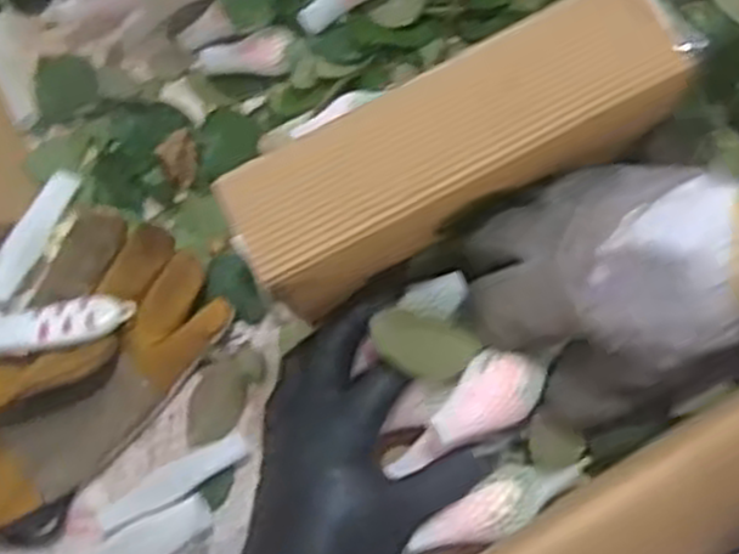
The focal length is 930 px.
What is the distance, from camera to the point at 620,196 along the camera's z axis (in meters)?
0.405

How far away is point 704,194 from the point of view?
37.8 cm

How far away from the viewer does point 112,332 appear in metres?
0.577

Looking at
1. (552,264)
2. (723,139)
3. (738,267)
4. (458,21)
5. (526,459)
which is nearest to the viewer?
(738,267)

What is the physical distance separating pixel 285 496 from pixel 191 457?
172 mm

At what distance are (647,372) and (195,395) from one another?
11.96 inches

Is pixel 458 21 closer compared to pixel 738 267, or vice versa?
pixel 738 267

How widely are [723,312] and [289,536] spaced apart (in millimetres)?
204

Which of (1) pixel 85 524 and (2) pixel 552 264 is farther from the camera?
(1) pixel 85 524

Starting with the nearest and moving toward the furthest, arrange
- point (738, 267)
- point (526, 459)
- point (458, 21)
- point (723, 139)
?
point (738, 267) → point (526, 459) → point (723, 139) → point (458, 21)

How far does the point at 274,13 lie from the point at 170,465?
0.287 meters

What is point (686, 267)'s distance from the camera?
14.23 inches

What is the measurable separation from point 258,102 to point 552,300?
307 millimetres

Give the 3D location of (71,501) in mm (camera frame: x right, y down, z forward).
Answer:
(-170, 127, 579)

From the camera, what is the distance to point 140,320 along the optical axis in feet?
1.919

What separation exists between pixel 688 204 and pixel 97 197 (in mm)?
407

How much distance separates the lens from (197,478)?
582 millimetres

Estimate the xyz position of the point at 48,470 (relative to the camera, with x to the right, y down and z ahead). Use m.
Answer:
(-0.180, 0.107, 0.569)

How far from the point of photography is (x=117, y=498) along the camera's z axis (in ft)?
1.914

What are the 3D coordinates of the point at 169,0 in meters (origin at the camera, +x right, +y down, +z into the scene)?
(-0.130, -0.182, 0.611)

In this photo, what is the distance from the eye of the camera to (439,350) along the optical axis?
436 mm

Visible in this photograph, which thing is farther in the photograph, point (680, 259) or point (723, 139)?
point (723, 139)

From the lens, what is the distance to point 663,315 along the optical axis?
37.0 centimetres
